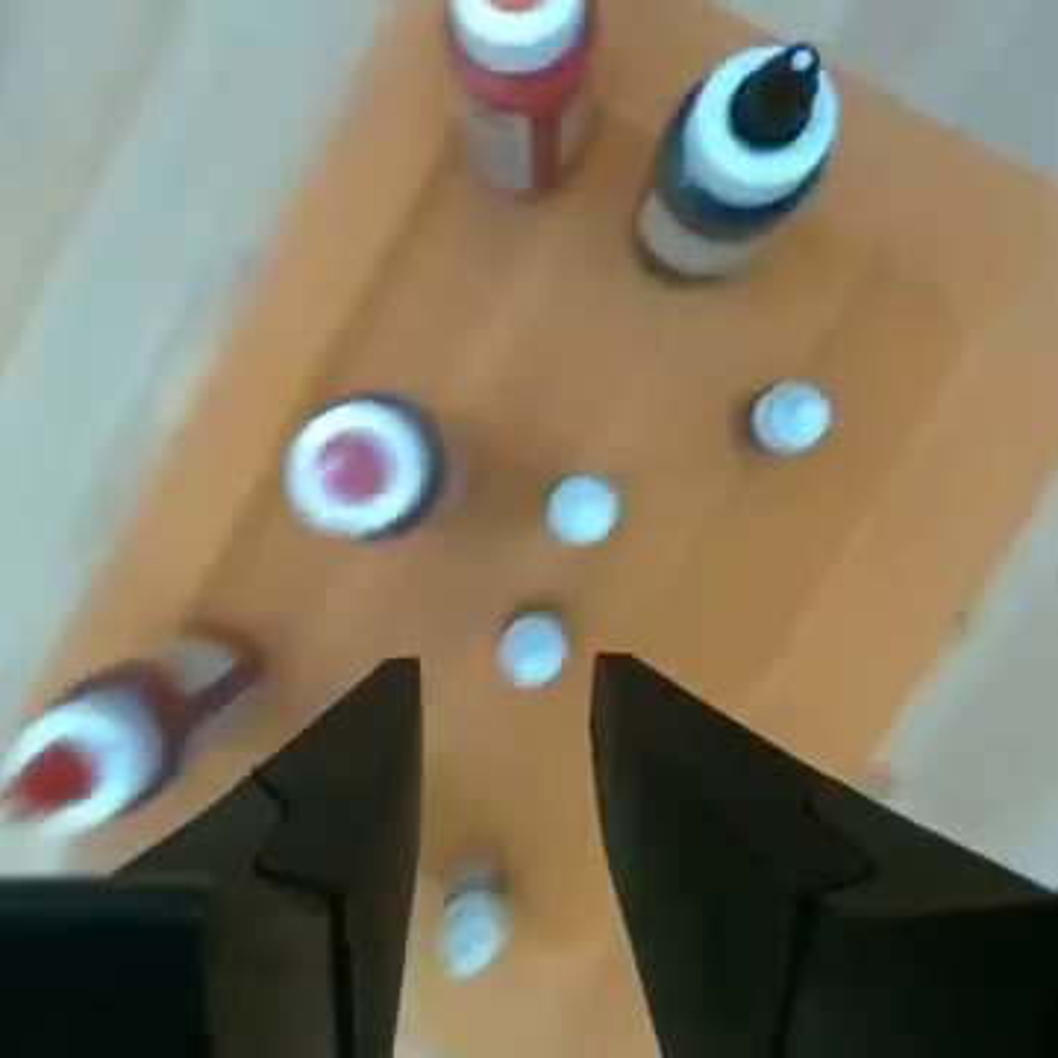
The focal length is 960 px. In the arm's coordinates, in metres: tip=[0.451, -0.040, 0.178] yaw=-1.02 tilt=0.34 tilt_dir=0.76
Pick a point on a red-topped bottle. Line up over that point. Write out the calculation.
Red-topped bottle: at (515, 69)
Spot straight below the gripper: (508, 594)
Offset right in the image ≈ 0.002 m
Offset up in the image ≈ 0.116 m
Image right, in the arm's axes = (cos(yaw), sin(yaw)) = (cos(-1.02), sin(-1.02)) = (0.523, -0.852)
Image up, in the arm's axes = (-sin(yaw), cos(yaw)) = (0.852, 0.523)
Move = offset right * image right + offset up * image up = 0.002 * (0.523, -0.852) + 0.116 * (0.852, 0.523) = (0.100, 0.059) m
Goal = tip + move = (0.451, -0.040) + (0.100, 0.059) = (0.551, 0.019) m
Length of the move = sqrt(0.100^2 + 0.059^2) = 0.116 m
Lined up before the move (within 0.02 m)? 0.116 >= 0.02, so no
